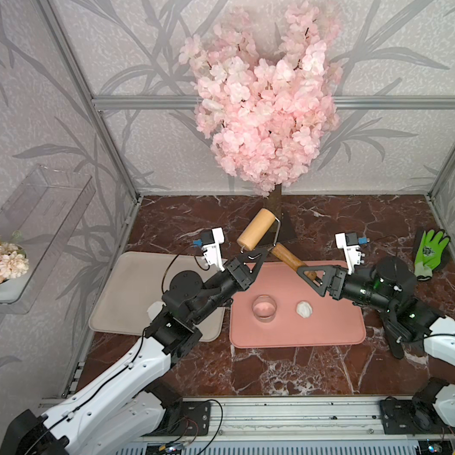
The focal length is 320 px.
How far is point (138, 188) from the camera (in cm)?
124.3
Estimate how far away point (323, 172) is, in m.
1.209
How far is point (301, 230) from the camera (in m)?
1.120
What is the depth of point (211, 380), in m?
0.811
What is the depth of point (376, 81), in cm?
93.8
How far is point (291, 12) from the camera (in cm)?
62.6
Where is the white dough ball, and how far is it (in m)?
(304, 309), 0.899 m
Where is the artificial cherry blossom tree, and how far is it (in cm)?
(266, 117), 64.4 cm
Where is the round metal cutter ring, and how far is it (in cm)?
(264, 306), 93.7 cm
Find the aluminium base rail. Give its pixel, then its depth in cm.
(246, 436), 73.7 cm
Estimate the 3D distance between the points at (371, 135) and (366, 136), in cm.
1.9
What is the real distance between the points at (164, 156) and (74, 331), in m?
0.624
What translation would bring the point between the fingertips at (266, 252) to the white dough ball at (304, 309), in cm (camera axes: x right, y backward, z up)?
10.5, -20.8, -18.5
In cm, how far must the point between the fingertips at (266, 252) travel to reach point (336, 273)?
15.6
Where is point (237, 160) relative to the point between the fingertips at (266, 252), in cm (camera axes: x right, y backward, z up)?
-6.4, -0.9, 20.3
